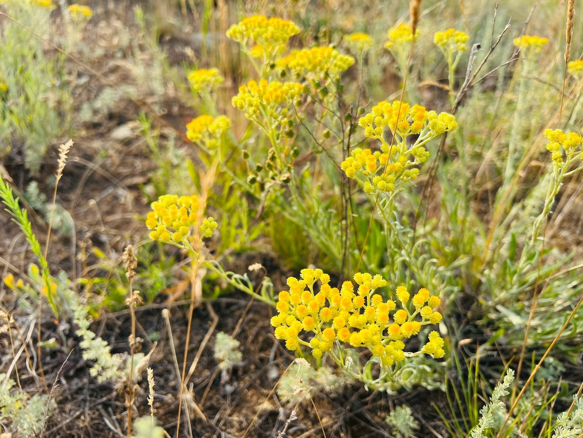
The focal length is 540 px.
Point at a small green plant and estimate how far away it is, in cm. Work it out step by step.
Position in the image: (309, 383)
Endpoints: (277, 386), (350, 379)
Size in the image = √((350 − 277)² + (386 − 379)²) = 73 px
Physical size ≈ 3.7 cm
Distance = focal length × physical size ÷ size in the image = 540 × 3.7 ÷ 73 = 27.4 cm
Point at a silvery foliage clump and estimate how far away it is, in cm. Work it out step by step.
Position in the image: (104, 353)
Endpoints: (72, 306), (134, 380)
Size in the image = √((134 − 72)² + (380 − 306)²) = 97 px
Physical size ≈ 4.7 cm
Distance = focal length × physical size ÷ size in the image = 540 × 4.7 ÷ 97 = 26.2 cm
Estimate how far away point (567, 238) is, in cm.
37.5
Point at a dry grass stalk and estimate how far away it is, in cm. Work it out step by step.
Position in the image: (151, 392)
Endpoints: (149, 368), (152, 425)
Size in the image = √((152 − 149)² + (425 − 368)²) = 57 px
Physical size ≈ 2.1 cm
Distance = focal length × physical size ÷ size in the image = 540 × 2.1 ÷ 57 = 19.9 cm
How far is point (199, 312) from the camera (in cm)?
32.7
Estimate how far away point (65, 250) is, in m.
0.365
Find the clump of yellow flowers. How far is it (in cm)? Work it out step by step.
Position in the image: (355, 316)
Endpoints: (276, 306), (437, 322)
Size in the image = √((437 − 276)² + (322 − 306)²) = 162 px
Physical size ≈ 6.1 cm
Distance = focal length × physical size ÷ size in the image = 540 × 6.1 ÷ 162 = 20.3 cm
